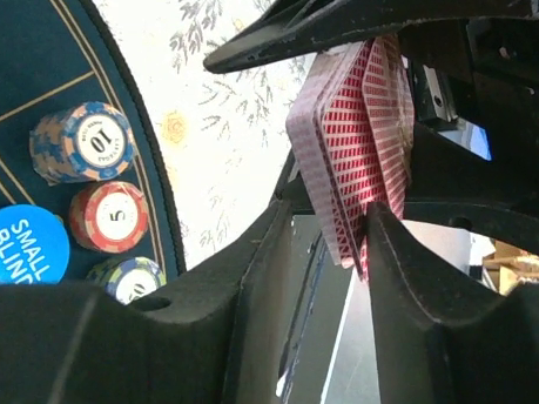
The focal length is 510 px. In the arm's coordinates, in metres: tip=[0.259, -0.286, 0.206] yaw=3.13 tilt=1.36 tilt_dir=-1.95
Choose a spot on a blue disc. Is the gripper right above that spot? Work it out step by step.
Blue disc: pixel (14, 248)
Where the gripper would land: (329, 205)
Error right in the image ≈ 0.006 m (measured parallel to the ground, though from here the point appears left of the landing spot)
Error up in the image ≈ -0.007 m
Image right, in the arm's axes = (cos(yaw), sin(yaw)) = (cos(3.13), sin(3.13)) = (-1.000, 0.012)
Image up, in the arm's axes = (-sin(yaw), cos(yaw)) = (-0.012, -1.000)
Move = error right · image right + error up · image up = 0.006 · (-1.000, 0.012) + (-0.007) · (-0.012, -1.000) = (-0.006, 0.007) m
Goal = tip + move = (0.259, -0.286) + (-0.006, 0.007) = (0.253, -0.279) m
Distance to move = √((-0.006)² + 0.007²) = 0.009 m
Lined up (within 0.02 m)? 0.009 < 0.02, so yes
